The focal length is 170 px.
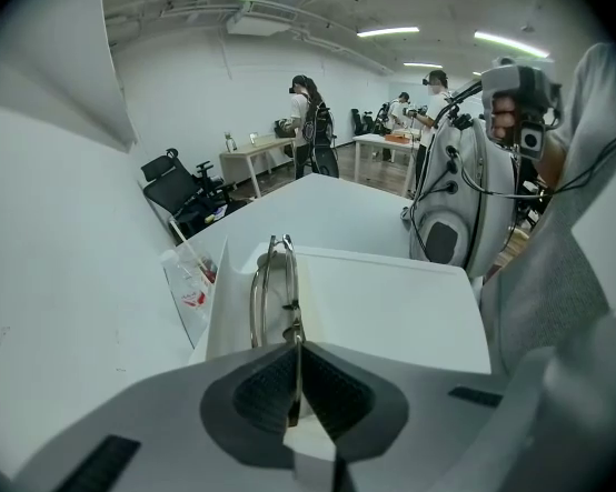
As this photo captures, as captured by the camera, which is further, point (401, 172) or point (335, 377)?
point (401, 172)

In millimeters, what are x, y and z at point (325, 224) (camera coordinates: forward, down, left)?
(627, -80, -65)

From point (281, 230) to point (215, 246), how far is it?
0.933 feet

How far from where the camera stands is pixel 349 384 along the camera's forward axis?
0.201ft

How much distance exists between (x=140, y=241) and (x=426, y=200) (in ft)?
3.014

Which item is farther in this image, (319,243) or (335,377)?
(319,243)

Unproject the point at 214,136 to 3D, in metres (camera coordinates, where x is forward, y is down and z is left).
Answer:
(2.542, -2.098, 1.704)

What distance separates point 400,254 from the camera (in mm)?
476

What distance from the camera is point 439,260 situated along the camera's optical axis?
0.366 meters

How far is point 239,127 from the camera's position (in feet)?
9.073

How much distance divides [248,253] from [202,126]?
3279 mm

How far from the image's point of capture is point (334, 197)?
777 mm

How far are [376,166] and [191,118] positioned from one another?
359.6 centimetres

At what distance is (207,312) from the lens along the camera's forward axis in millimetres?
305

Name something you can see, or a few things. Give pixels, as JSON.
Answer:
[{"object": "glasses", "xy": [292, 280]}]

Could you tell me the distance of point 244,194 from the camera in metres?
2.990

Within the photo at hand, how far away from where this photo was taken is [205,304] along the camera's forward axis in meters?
0.292

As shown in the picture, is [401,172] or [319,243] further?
[401,172]
